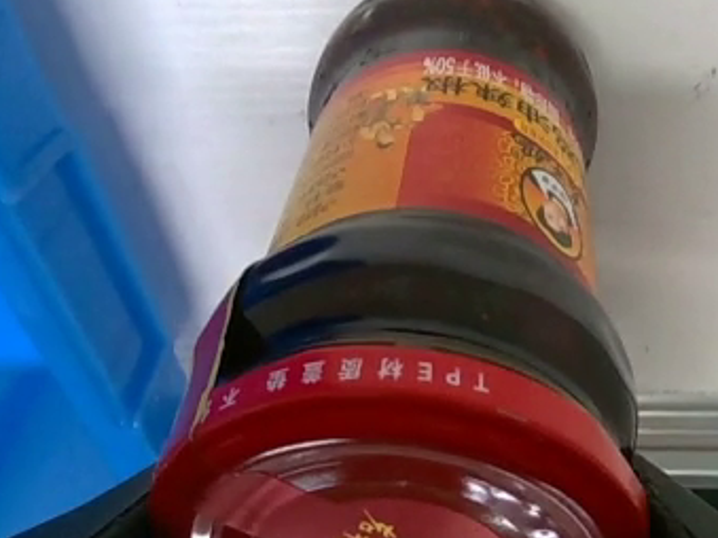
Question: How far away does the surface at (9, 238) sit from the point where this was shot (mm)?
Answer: ~187 millimetres

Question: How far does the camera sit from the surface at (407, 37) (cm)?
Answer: ~17.3 centimetres

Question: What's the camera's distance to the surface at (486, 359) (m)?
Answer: ~0.097 metres

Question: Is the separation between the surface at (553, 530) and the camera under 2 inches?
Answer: No

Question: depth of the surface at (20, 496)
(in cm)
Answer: ~25.1 centimetres

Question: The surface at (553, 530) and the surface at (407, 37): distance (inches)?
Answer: ~4.3 inches

